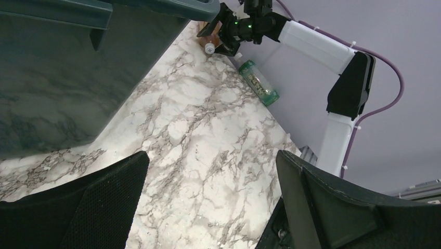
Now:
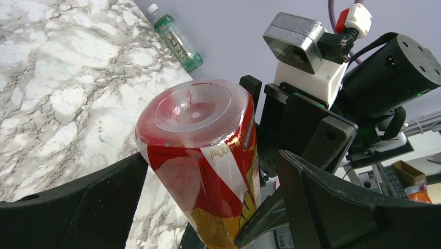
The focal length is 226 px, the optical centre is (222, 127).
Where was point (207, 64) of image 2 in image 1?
[283, 98]
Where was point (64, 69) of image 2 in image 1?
[176, 107]
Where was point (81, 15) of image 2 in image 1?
[188, 69]
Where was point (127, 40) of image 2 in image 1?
[218, 83]
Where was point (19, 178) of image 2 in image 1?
[149, 179]
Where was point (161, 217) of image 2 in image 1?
[238, 228]
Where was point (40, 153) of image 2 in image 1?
[160, 164]
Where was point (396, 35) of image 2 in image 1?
moved
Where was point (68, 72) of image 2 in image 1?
[178, 109]
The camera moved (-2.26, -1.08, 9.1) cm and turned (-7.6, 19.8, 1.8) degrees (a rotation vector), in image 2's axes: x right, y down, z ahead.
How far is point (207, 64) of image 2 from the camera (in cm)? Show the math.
Match in image 1: (283, 98)
Lens distortion: small
Without the rotation = (283, 98) rotated by (7.6, -19.8, -1.8) degrees = (202, 67)
Disparity in x = 202 − 207 = -5 px, too small to triangulate
Depth ≈ 75.5 cm
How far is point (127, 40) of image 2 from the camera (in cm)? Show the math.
Match in image 1: (218, 83)
Lens distortion: small
Without the rotation = (218, 83) rotated by (7.6, -19.8, -1.8) degrees = (132, 48)
Disparity in y = 48 − 40 = 8 px, too small to triangulate
Depth ≈ 56.0 cm
